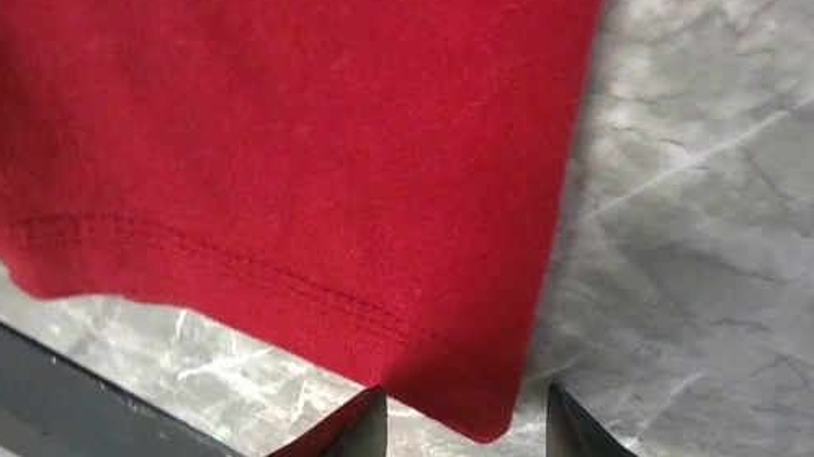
How far does the TCP still need to travel forward to reach the level of the red cloth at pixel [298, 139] (metres)? Roughly is fine.
Close to 0.02 metres.
Left or right: which way must the jaws travel to line up with the red cloth?
That's left.
